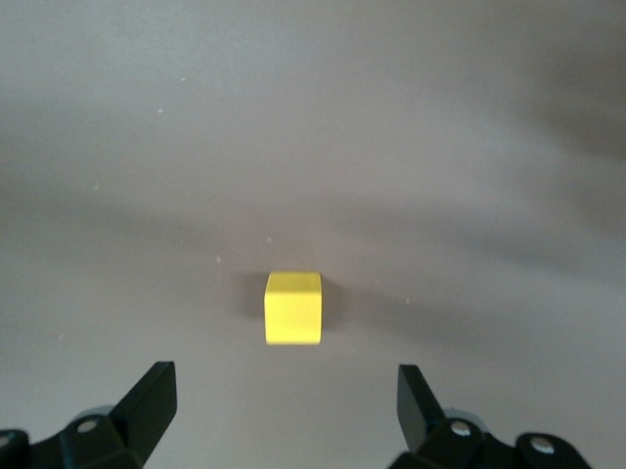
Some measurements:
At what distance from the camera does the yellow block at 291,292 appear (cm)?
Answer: About 32.9 centimetres.
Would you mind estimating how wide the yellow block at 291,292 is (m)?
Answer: Around 0.048 metres, I'd say.
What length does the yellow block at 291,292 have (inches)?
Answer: 2.7 inches, roughly.
